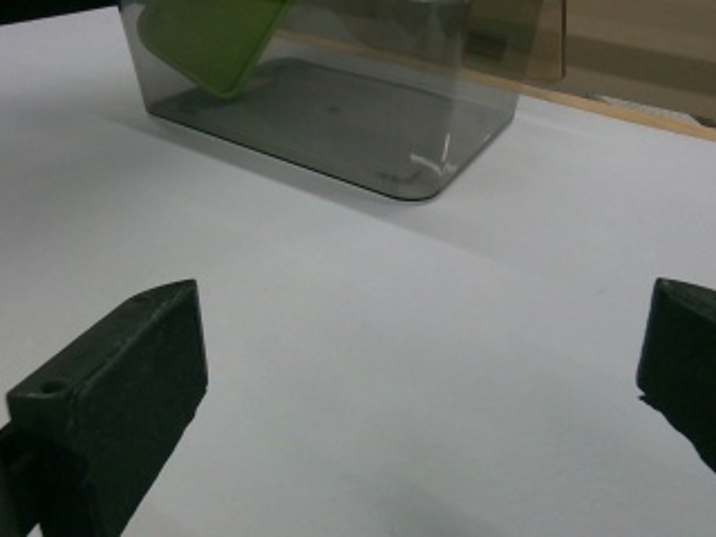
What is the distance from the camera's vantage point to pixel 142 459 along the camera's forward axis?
73mm

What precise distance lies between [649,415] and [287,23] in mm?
229

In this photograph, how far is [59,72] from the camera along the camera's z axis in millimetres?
398

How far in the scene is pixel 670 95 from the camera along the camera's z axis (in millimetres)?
1190

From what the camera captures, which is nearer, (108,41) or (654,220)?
(654,220)

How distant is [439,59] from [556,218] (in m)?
0.105

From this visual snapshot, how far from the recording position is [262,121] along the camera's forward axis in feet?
0.922

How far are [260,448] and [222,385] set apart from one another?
0.028 m

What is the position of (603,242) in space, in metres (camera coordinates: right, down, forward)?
(0.124, -0.013, 0.239)

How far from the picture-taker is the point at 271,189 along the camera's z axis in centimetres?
26.9

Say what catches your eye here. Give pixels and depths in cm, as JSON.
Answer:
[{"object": "case", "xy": [209, 39], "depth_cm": 27.0}, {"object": "box", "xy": [354, 101], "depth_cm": 23.9}]

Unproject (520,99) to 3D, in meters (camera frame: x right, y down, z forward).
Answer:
(0.133, -0.139, 0.392)

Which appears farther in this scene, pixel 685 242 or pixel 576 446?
pixel 685 242

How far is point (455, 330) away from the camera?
0.624ft

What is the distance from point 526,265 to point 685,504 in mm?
113

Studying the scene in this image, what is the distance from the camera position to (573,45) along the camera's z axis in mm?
1261

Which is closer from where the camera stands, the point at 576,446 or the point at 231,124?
the point at 576,446

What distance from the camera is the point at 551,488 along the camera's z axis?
141 mm
